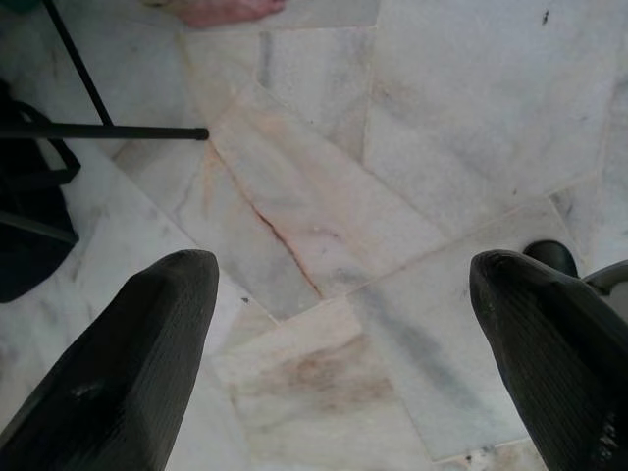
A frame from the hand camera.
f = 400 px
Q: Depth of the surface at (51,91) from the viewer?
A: 35.8 in or so.
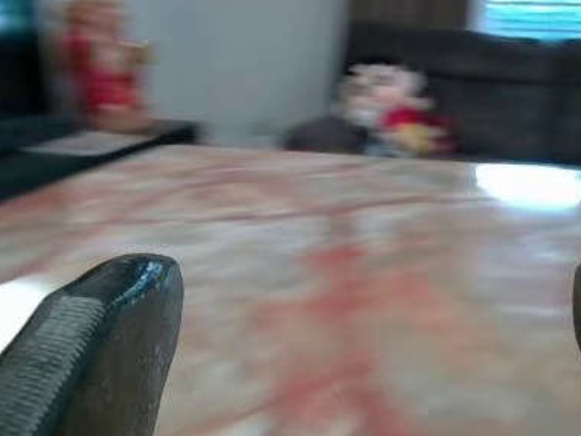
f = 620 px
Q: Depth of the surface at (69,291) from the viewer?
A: 3.1 in or so.
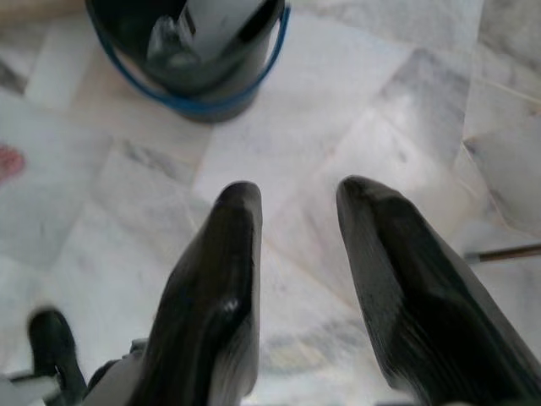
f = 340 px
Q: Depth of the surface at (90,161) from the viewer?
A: 28.6 in or so.
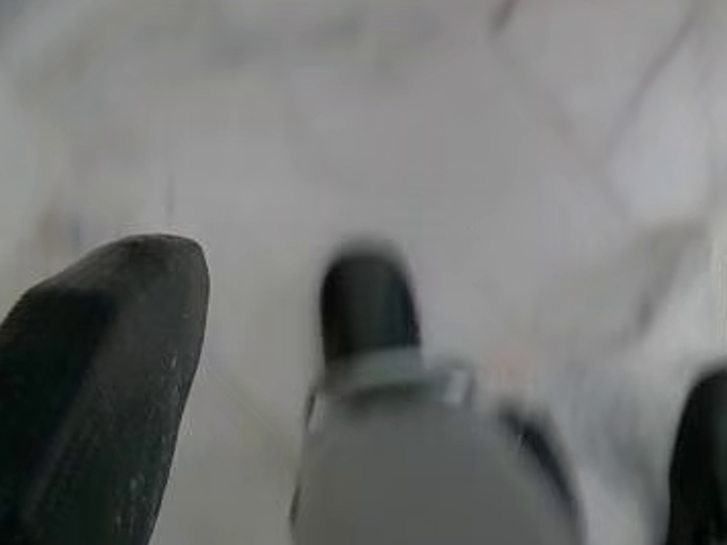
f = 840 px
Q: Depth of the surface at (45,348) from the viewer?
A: 2.8 in or so.
